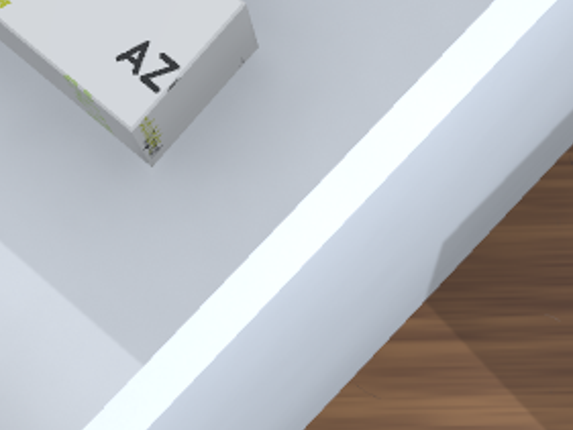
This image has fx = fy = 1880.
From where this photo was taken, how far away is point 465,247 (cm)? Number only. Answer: 51.6
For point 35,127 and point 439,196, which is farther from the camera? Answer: point 35,127
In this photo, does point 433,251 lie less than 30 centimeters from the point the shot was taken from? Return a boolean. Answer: false
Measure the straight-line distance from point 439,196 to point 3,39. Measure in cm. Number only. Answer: 17.4
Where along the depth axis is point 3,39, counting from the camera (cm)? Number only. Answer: 54.4
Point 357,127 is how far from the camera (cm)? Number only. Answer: 53.8
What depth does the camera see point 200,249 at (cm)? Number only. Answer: 53.3
